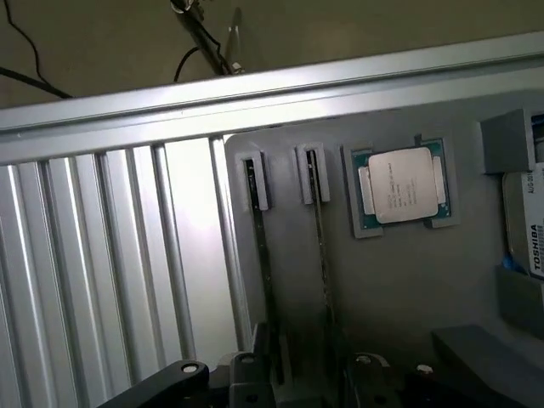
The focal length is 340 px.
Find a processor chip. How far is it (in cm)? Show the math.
Position in the image: (403, 183)
Edge pixels: (399, 151), (409, 219)
Size in pixels = √((409 - 399)² + (219 - 151)²) = 69 px
Real size ≈ 4.1 cm
Depth = focal length · real size / size in pixels = 340 · 4.1 / 69 = 20.2 cm
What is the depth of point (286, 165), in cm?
21.4
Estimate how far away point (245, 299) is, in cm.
22.4
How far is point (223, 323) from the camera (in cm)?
22.5
